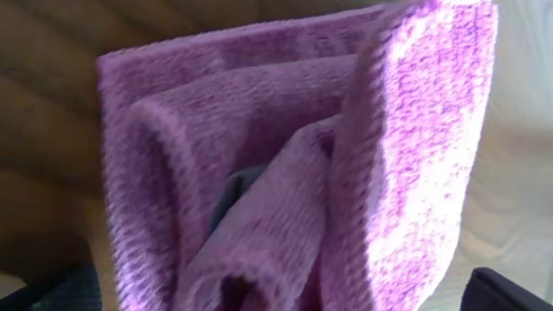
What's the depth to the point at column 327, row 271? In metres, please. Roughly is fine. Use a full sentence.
Seen from the camera, the point at column 327, row 271 lies at a depth of 0.09 m.

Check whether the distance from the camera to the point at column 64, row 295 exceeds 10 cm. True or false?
False

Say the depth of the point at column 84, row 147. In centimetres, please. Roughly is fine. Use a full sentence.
The camera is separated from the point at column 84, row 147 by 9 cm.

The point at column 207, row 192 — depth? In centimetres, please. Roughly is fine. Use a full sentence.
The distance between the lens and the point at column 207, row 192 is 9 cm.

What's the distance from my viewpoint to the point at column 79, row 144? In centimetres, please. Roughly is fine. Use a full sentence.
Looking through the camera, the point at column 79, row 144 is about 9 cm away.

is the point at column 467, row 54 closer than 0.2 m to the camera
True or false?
True

